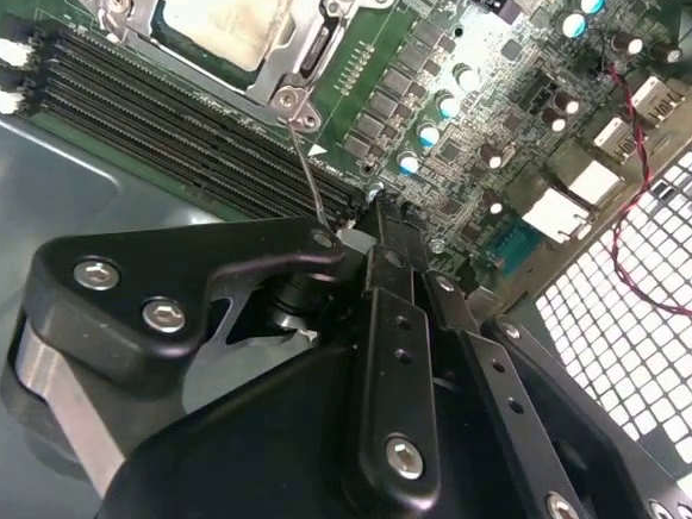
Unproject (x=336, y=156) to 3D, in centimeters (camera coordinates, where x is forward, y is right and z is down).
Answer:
(20.5, -0.4, -4.5)

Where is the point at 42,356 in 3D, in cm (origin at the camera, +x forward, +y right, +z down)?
(7.0, -4.5, 1.4)

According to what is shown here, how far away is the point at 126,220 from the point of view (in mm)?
206

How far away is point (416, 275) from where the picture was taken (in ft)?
0.415

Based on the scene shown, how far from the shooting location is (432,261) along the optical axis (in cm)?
23.4

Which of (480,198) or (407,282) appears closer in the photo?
(407,282)

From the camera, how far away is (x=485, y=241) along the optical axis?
226mm

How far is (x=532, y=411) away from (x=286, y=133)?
0.505 feet

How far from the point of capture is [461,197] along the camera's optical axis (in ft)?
0.702

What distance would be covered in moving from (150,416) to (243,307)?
0.111 feet

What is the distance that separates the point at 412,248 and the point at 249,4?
0.353ft

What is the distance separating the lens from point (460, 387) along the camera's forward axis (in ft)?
0.297

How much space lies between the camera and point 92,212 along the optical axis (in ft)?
0.670

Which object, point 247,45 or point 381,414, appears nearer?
point 381,414

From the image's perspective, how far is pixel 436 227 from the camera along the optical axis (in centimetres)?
22.3

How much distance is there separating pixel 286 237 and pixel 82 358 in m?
0.048

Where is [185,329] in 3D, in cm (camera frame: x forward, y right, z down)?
(7.0, -2.3, 1.0)

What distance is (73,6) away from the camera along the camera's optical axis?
17.7 cm

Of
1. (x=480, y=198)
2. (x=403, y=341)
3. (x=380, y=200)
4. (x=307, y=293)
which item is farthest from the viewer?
(x=480, y=198)

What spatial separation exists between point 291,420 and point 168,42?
6.53 inches

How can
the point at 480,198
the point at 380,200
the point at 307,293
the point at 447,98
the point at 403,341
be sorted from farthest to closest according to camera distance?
the point at 480,198
the point at 447,98
the point at 380,200
the point at 307,293
the point at 403,341

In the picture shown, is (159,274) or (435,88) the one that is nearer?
(159,274)

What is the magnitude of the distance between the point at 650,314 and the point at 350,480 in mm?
129
